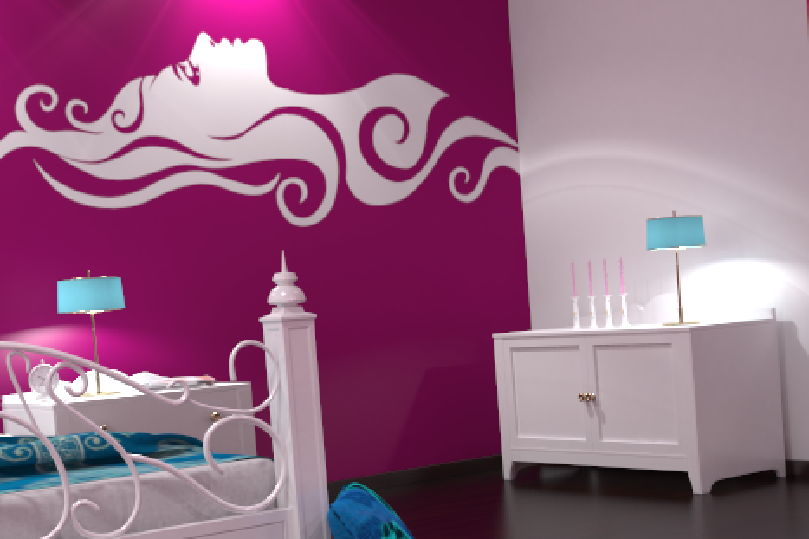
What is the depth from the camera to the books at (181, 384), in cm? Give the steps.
Edges: (144, 382), (218, 382)
True span parallel to the image plane: about 26.8 cm
Span in pixels = 218 - 144 = 74 px
Focal length: about 1540 px
Distance from the camera = focal length * true span / span in pixels = 1540 * 26.8 / 74 = 557.7 cm
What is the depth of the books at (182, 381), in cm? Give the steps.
Edges: (144, 382), (218, 382)
True span parallel to the image plane: about 26.5 cm
Span in pixels = 218 - 144 = 74 px
Distance from the camera = focal length * true span / span in pixels = 1540 * 26.5 / 74 = 551.5 cm
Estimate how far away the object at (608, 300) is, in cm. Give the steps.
Edges: (605, 260), (605, 327)
True span parallel to the image plane: about 27.5 cm
Span in pixels = 327 - 260 = 67 px
Distance from the camera = focal length * true span / span in pixels = 1540 * 27.5 / 67 = 632.1 cm
